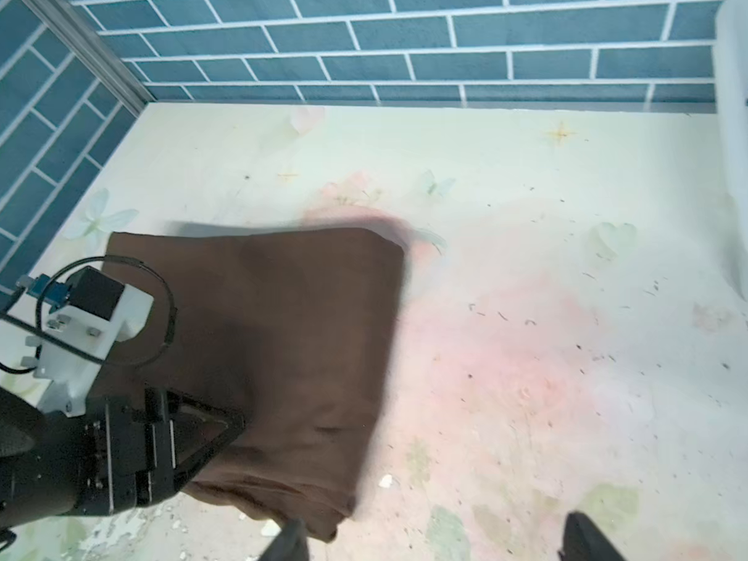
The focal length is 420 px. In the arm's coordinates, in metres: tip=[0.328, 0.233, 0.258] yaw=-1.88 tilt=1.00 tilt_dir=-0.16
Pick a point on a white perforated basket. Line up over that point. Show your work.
White perforated basket: at (739, 168)
Where the gripper would land: (505, 543)
Offset right in the picture ~ 0.182 m
Offset up in the picture ~ 0.201 m
Picture right, in the arm's axes = (cos(yaw), sin(yaw)) = (cos(-1.88), sin(-1.88)) = (-0.304, -0.953)
Picture up, in the arm's axes = (-sin(yaw), cos(yaw)) = (0.953, -0.304)
Move = offset right * picture right + offset up * picture up = 0.182 * (-0.304, -0.953) + 0.201 * (0.953, -0.304) = (0.136, -0.235) m
Goal = tip + move = (0.328, 0.233) + (0.136, -0.235) = (0.464, -0.002) m
Length of the move = sqrt(0.136**2 + (-0.235)**2) = 0.272 m
Lined up to begin with (within 0.02 m)? 0.272 >= 0.02, so no
